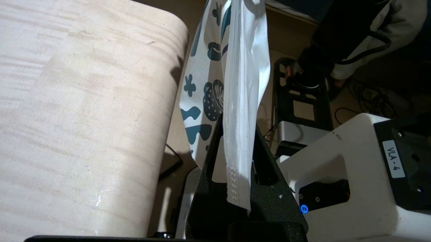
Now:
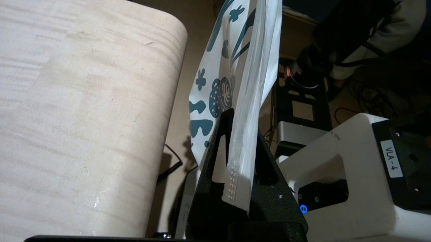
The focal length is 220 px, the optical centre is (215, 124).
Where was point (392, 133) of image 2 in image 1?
[394, 133]
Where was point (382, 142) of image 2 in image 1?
[383, 142]
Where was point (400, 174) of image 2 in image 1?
[402, 175]
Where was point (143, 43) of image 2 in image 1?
[145, 42]
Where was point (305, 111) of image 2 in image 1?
[306, 110]
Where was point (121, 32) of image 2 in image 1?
[123, 31]
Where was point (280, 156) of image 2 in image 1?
[281, 156]
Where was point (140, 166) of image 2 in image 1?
[142, 165]
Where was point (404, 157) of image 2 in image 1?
[406, 157]
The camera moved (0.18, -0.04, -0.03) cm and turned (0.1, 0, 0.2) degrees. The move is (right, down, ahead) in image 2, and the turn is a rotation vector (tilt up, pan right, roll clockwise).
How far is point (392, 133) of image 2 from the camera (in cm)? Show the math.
In image 1: (394, 133)
Lens distortion: small
With the camera's turn undone = (394, 133) rotated by (-0.1, 0, -0.2) degrees = (394, 133)
Shift in x = 394 - 392 = 2 px, too small to triangulate
Estimated depth ≈ 23.4 cm
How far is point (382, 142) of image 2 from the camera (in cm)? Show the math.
In image 1: (383, 142)
Lens distortion: small
With the camera's turn undone = (383, 142) rotated by (-0.1, 0, -0.2) degrees = (383, 142)
Shift in x = 383 - 382 = 1 px, too small to triangulate
Estimated depth ≈ 23.5 cm
